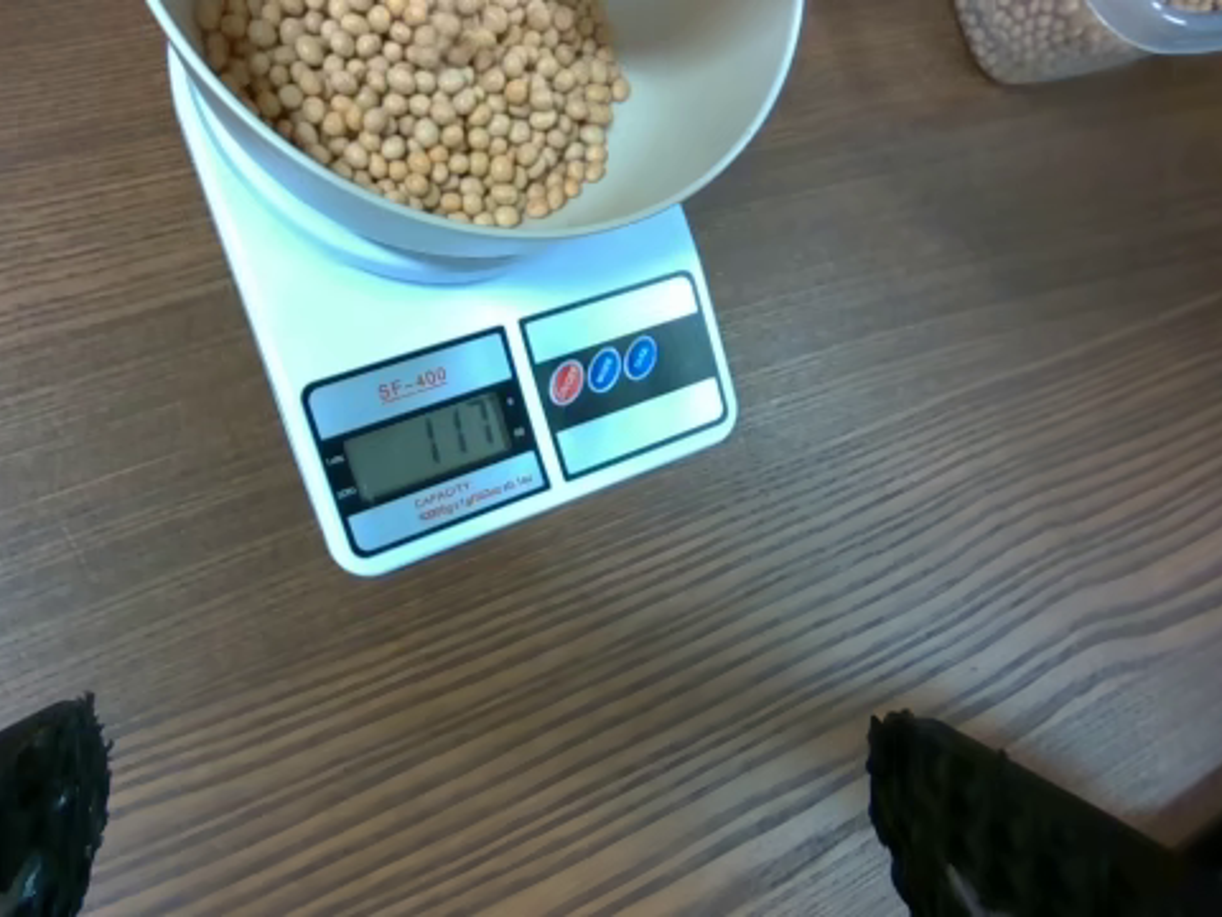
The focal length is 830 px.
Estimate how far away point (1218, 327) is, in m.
0.397
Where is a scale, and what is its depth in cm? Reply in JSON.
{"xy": [492, 383], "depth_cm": 26.4}
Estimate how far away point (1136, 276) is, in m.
0.384
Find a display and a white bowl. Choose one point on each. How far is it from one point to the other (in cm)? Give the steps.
Display: at (441, 441), depth ≈ 26.1 cm
White bowl: at (706, 49), depth ≈ 23.4 cm
Offset across the image ≈ 13.5 cm
Depth offset = 26.1 − 23.4 = 2.7 cm
Distance = √(offset across the image² + depth offset²) = √(13.5² + 2.7²) = 13.8 cm
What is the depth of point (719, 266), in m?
0.315
